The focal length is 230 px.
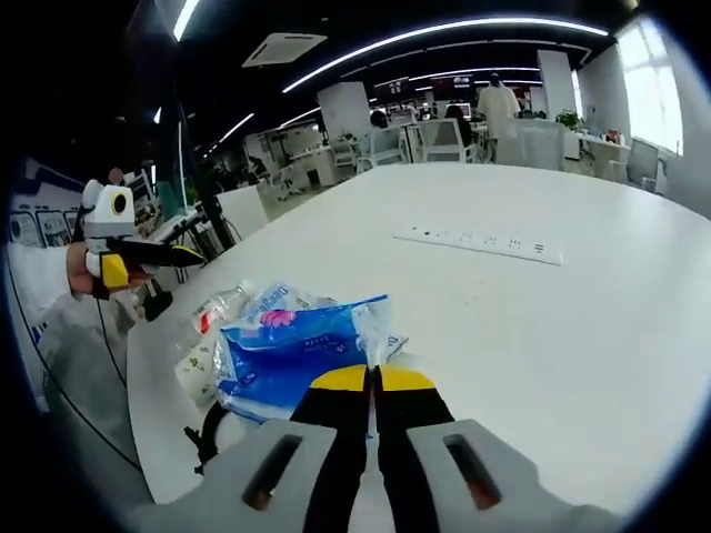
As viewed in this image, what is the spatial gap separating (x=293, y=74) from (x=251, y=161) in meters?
2.233

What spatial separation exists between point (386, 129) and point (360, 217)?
2575 mm

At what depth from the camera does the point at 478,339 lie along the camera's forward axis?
0.208 metres

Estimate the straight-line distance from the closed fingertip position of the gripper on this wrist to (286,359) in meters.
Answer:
0.067

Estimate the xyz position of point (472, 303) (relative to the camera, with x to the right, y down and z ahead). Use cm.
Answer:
(12.2, 5.1, 24.9)

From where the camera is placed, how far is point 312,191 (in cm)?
430.5

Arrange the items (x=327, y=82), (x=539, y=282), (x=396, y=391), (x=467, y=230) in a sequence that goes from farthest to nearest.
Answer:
(x=327, y=82) → (x=467, y=230) → (x=539, y=282) → (x=396, y=391)

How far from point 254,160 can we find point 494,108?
4.949m

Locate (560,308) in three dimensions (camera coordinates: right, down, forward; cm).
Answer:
(22.2, 5.6, 19.8)

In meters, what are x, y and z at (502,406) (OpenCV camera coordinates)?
(0.112, 0.122, 0.141)

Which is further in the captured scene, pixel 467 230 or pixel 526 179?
pixel 526 179

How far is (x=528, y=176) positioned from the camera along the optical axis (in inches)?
23.05

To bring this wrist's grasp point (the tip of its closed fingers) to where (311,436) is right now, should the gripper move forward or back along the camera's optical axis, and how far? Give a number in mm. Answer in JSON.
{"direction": "back", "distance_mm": 76}

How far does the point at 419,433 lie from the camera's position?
51mm

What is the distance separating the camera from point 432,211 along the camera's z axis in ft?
1.599

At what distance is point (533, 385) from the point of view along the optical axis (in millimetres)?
144

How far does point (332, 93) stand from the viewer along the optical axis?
4.678 metres

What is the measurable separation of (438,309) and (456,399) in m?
0.112

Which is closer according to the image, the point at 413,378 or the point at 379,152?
the point at 413,378

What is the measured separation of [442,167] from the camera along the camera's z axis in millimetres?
822

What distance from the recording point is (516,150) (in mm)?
1116

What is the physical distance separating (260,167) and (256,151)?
62.9 cm

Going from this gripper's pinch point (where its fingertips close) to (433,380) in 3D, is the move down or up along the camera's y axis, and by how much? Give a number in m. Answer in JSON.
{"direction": "down", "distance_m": 0.053}

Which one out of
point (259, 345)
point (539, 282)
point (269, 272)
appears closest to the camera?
point (259, 345)

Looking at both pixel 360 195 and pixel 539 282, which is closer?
pixel 539 282

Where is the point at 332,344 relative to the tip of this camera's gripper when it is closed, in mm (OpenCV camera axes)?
(-31, -5, 3)

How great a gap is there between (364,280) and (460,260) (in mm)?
142
